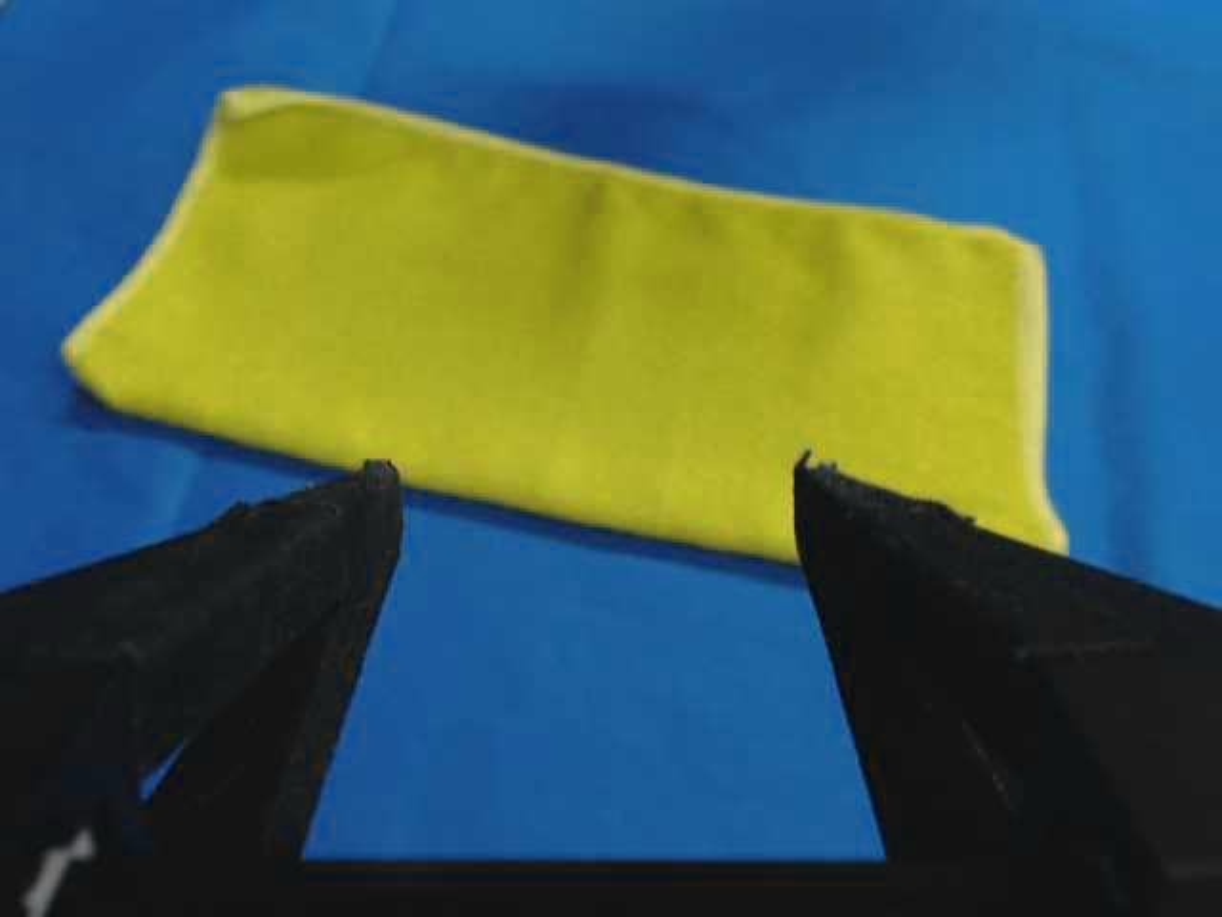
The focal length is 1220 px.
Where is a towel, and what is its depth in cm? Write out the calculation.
Location: (573, 346)
Endpoints: (149, 249), (1044, 428)
Size in pixels = √((1044 - 149)² + (428 - 249)²) = 913 px
Physical size ≈ 28.1 cm
Depth = focal length × physical size / size in pixels = 1220 × 28.1 / 913 = 37.5 cm
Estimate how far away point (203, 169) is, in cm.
41.2
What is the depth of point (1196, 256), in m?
0.399
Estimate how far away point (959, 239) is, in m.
0.387
